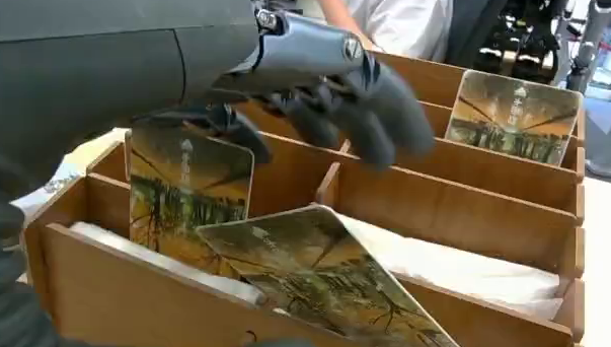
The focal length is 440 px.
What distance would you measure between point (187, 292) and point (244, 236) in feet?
0.157

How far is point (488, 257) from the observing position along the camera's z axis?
174 millimetres

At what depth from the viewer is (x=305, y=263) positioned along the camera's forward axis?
11.5 cm

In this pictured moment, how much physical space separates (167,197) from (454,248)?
0.384ft

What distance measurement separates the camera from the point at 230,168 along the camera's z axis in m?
0.156

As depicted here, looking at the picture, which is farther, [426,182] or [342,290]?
[426,182]

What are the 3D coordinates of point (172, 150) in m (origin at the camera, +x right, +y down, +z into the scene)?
(-0.048, -0.008, 0.162)

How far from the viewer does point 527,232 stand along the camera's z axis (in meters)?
0.170

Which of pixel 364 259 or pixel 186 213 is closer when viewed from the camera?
pixel 364 259

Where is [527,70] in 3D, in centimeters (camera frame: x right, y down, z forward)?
(94.9, -43.9, 188.9)

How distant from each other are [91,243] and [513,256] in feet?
0.533

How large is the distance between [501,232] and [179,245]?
5.01 inches

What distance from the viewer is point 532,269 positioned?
0.166 metres

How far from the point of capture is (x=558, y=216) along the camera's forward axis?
16.4 centimetres

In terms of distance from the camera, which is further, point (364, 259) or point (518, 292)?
point (518, 292)

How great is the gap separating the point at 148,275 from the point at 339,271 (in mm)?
76

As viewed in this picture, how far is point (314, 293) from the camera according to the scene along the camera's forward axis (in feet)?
0.414

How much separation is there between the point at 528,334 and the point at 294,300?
7.5 cm

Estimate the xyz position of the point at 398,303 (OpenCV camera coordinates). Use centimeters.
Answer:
(2.5, 3.5, 11.5)

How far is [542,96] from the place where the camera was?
0.641 feet

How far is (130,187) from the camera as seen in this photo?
0.180m
